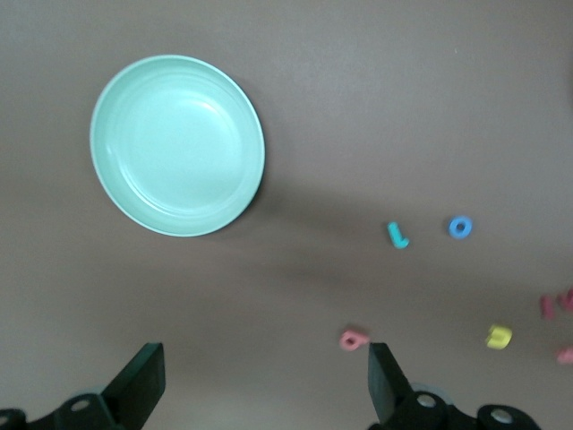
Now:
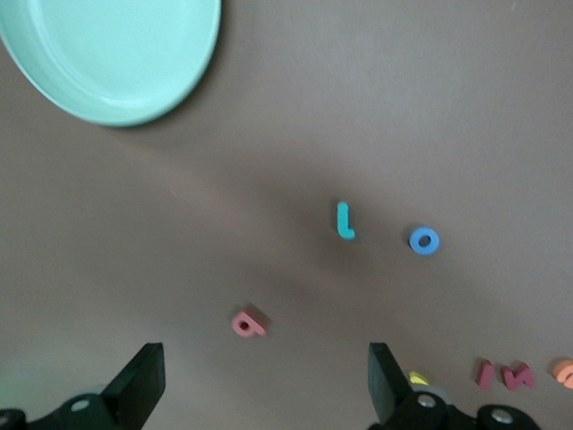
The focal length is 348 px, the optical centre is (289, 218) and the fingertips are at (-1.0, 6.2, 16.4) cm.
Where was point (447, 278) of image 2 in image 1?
[488, 247]
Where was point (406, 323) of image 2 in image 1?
[471, 291]
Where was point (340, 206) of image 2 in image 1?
[391, 226]
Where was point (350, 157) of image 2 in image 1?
[384, 189]
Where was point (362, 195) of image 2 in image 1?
[402, 212]
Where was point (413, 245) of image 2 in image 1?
[452, 234]
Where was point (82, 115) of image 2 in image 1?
[187, 234]
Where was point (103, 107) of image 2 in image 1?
[198, 223]
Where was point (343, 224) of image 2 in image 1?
[397, 238]
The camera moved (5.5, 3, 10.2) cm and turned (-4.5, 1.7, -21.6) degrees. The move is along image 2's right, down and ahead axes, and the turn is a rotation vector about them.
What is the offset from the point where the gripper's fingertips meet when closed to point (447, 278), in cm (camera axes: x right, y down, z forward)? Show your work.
In image 1: (488, 247)
Lens distortion: small
Corrected for the turn = (488, 247) rotated by (4.5, -1.7, 21.6) degrees = (454, 287)
Parallax in y = 287 - 278 = 9 px, too small to triangulate
Depth by eye ≈ 31.6 cm
Right of the camera = (x - centre x) * depth / focal length = (447 - 289) * 31.6 / 348 = 14.3 cm
Down from the camera = (y - centre y) * depth / focal length = (278 - 218) * 31.6 / 348 = 5.4 cm
From the fingertips = (right, down, depth) - fingertips = (14.3, 5.4, 31.6) - (-1.0, 6.2, 16.4) = (15.3, -0.8, 15.2) cm
Between the fingers? no
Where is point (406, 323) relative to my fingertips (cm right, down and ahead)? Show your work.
In image 1: (471, 291)
Lens distortion: small
Corrected for the turn = (471, 291) rotated by (4.5, -1.7, 21.6) degrees = (422, 320)
Parallax in x = 422 - 406 = 16 px
Pixels from centre = 422 - 289 = 133 px
Depth = (focal length * move right - pixels from centre * move ahead) / parallax = (348 * 5.5 - 133 * 10.2) / 16 = (1914 - 1356.6) / 16 = 557.4 / 16 = 34.8 cm
Right of the camera = (x - centre x) * depth / focal length = (406 - 289) * 34.8 / 348 = 11.7 cm
Down from the camera = (y - centre y) * depth / focal length = (323 - 218) * 34.8 / 348 = 10.5 cm
From the fingertips = (right, down, depth) - fingertips = (11.7, 10.5, 34.8) - (-1.0, 6.2, 16.4) = (12.7, 4.3, 18.4) cm
Between the fingers? no
